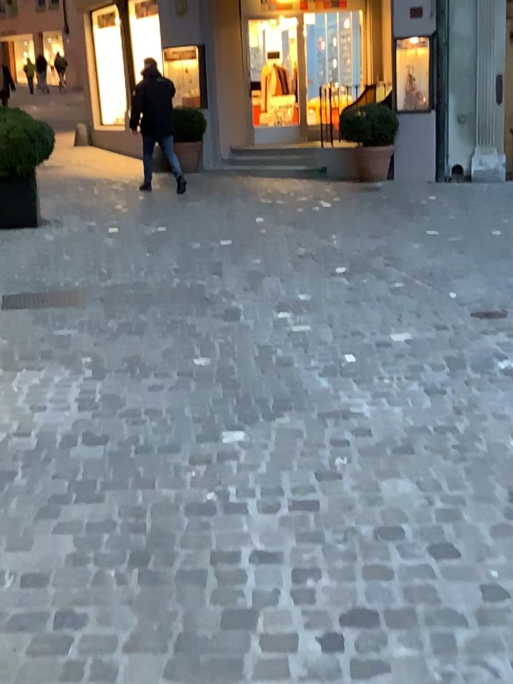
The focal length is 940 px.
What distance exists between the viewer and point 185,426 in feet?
12.0

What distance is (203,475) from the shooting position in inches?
126

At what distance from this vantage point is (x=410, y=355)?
452cm

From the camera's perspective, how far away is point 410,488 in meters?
3.07

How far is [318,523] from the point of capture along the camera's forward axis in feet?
9.34

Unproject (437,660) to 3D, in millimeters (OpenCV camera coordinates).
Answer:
(408, 717, 2193)

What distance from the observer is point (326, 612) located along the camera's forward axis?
2396 millimetres

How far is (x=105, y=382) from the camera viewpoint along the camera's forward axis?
4.16 m

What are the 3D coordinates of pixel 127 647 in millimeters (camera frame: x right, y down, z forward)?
(-303, 715, 2262)

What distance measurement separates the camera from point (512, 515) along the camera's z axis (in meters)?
2.88

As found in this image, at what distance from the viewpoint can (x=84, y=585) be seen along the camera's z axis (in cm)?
253

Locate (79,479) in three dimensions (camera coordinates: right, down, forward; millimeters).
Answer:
(-594, 459, 3174)
